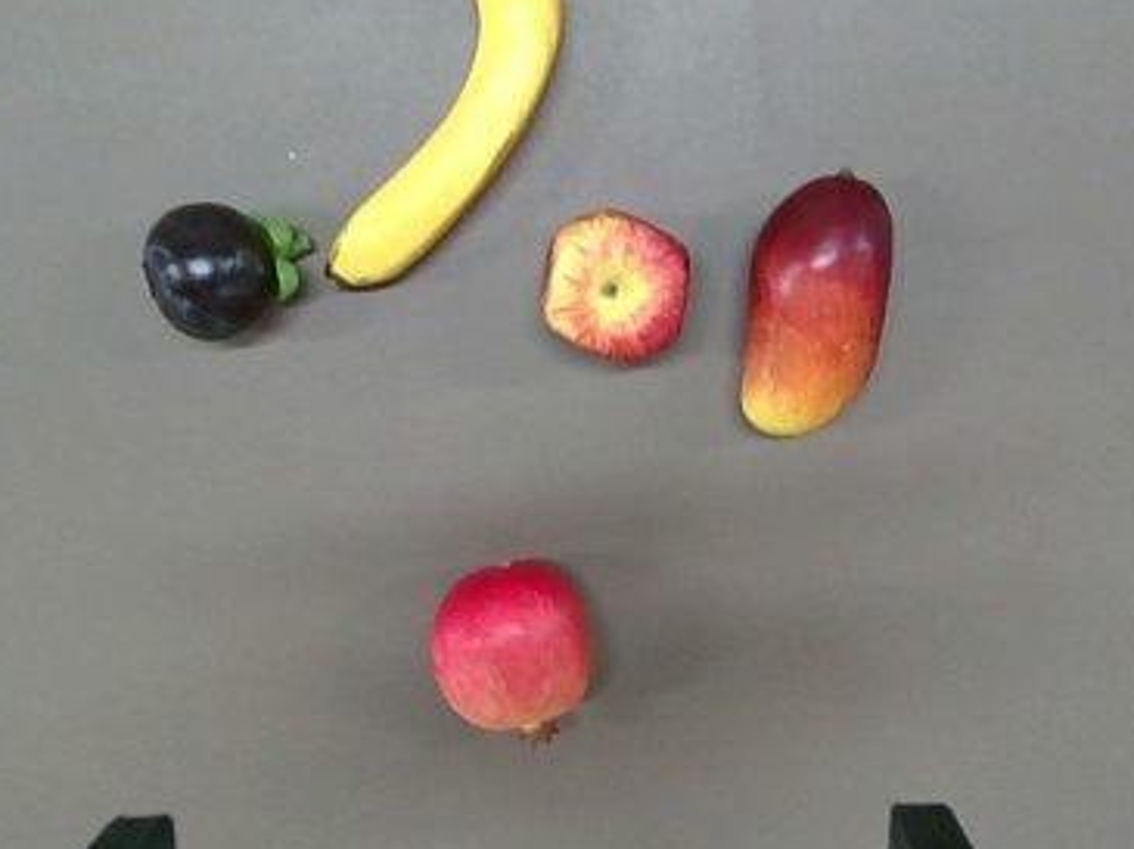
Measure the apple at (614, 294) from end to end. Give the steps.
True size ≈ 6.4 cm
Edges: (604, 359), (628, 215)
Apparent size = √((628 - 604)² + (359 - 215)²) = 146 px
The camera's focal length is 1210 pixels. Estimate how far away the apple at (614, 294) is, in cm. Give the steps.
Distance from the camera = focal length · true size / apparent size = 1210 · 6.4 / 146 = 53.0 cm
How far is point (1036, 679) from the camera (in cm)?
61.3
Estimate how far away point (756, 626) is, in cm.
60.8
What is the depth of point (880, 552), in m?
0.602
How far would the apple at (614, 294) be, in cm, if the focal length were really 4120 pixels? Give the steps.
Distance from the camera = focal length · true size / apparent size = 4120 · 6.4 / 146 = 180.6 cm
